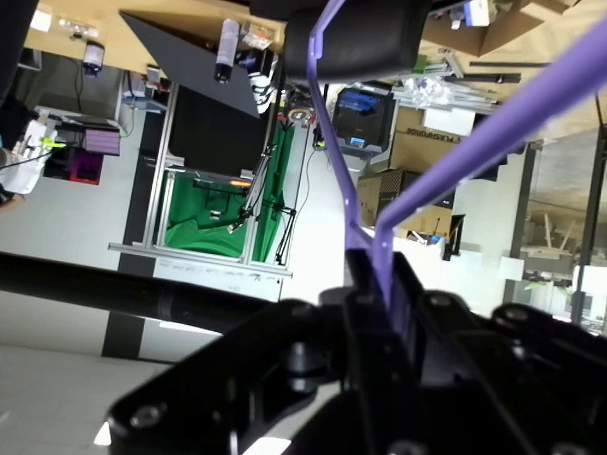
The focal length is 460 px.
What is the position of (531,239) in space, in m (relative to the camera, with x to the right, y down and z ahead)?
(2.197, 0.120, 4.531)

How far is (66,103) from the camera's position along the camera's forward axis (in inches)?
146.75

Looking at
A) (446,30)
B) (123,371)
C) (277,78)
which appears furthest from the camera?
(123,371)

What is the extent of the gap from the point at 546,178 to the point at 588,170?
1.377 feet

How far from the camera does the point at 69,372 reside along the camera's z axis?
3.619 meters

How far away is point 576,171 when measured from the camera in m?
4.191

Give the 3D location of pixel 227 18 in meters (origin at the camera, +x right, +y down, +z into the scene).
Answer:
(-0.235, -0.642, 1.423)

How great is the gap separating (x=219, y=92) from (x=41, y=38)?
0.731m

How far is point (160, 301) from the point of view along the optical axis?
0.237m

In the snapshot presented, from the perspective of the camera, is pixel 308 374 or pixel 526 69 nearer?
pixel 308 374

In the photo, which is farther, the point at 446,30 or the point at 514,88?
the point at 514,88

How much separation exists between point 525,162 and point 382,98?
1678 mm

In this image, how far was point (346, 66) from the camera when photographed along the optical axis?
0.805 m

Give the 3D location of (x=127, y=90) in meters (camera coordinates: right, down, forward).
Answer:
(-1.437, -1.117, 3.759)

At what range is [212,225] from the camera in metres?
4.111

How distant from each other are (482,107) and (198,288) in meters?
3.998

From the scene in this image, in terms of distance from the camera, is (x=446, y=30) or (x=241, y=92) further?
(x=446, y=30)

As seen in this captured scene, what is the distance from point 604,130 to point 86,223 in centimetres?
405.7

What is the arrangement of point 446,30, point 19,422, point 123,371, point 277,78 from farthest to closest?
1. point 123,371
2. point 19,422
3. point 446,30
4. point 277,78

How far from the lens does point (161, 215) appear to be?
297.9 cm

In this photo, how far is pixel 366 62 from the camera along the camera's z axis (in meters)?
0.783

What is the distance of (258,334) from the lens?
11.0 cm

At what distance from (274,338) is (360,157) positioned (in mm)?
4104
